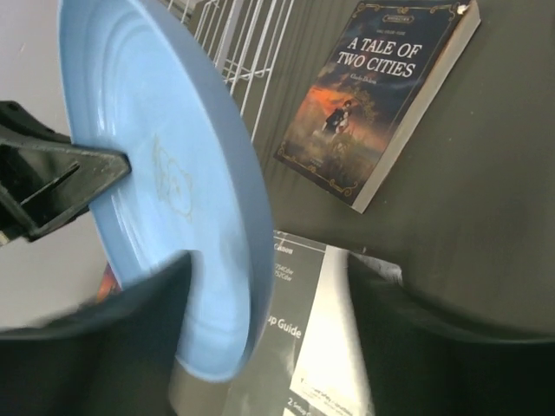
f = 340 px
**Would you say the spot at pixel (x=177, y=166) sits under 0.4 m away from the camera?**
yep

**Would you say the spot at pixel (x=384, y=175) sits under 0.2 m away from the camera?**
nope

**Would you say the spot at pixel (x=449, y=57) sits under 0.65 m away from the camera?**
yep

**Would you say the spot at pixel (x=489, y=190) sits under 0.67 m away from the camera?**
yep

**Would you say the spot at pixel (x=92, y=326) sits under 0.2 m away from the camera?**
yep

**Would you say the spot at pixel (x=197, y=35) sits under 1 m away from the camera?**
yep

